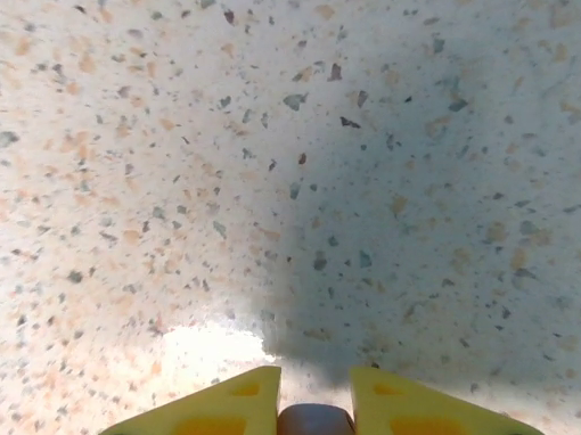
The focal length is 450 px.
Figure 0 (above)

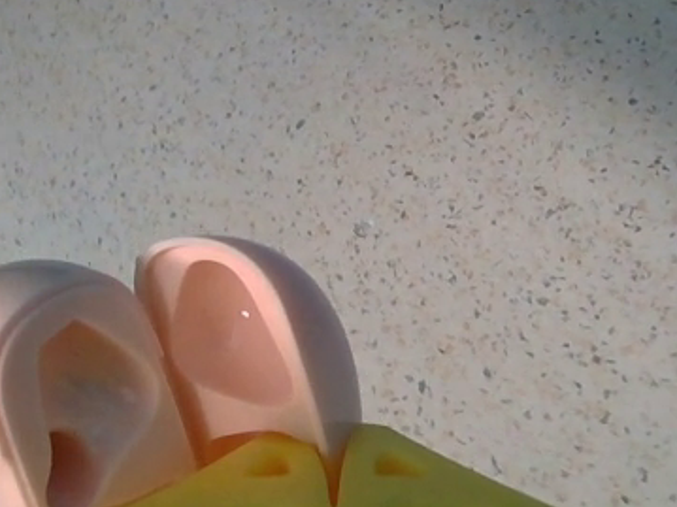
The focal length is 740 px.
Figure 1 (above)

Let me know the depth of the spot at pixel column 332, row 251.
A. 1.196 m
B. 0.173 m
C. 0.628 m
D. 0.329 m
D
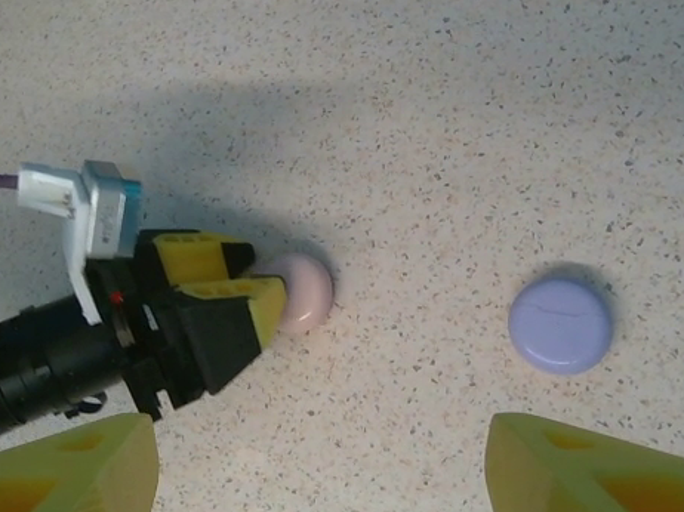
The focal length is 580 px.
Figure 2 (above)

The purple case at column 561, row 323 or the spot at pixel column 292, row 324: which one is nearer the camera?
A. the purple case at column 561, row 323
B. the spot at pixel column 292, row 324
A
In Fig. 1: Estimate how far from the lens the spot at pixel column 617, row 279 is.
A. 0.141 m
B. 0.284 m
B
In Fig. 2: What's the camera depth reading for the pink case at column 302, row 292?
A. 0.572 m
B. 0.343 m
B
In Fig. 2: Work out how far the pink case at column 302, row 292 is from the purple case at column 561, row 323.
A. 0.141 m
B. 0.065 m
A
